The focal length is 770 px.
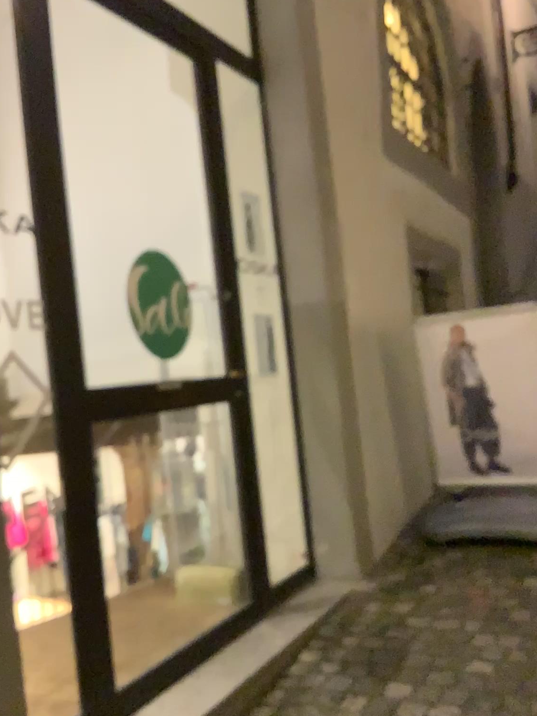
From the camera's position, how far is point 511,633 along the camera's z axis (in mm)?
2779

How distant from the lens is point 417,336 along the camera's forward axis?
13.1 ft

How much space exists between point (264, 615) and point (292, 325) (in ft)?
4.29

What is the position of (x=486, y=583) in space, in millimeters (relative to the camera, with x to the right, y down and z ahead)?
(927, 961, 3261)

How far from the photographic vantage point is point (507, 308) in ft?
12.3

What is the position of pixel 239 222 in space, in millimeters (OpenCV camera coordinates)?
(-142, -663, 3750)

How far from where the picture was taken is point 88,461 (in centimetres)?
233

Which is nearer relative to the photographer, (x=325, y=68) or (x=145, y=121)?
(x=325, y=68)

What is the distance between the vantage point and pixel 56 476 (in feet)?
7.27

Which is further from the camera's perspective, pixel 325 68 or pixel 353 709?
pixel 325 68

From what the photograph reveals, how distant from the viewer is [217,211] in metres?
3.23

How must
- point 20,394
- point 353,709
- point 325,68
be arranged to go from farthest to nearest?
1. point 325,68
2. point 353,709
3. point 20,394

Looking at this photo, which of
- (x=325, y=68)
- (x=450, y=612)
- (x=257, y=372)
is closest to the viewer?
(x=450, y=612)

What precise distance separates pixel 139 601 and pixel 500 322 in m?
2.15

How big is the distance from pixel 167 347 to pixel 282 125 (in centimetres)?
147

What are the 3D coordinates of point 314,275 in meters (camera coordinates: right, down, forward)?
(0.22, -0.39, 3.63)

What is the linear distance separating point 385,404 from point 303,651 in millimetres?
1762

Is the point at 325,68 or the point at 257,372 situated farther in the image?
the point at 325,68

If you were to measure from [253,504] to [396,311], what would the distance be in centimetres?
187

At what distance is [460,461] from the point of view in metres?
4.02

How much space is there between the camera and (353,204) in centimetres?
404

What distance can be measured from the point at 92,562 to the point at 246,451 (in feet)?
3.35

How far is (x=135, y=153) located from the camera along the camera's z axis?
4661mm
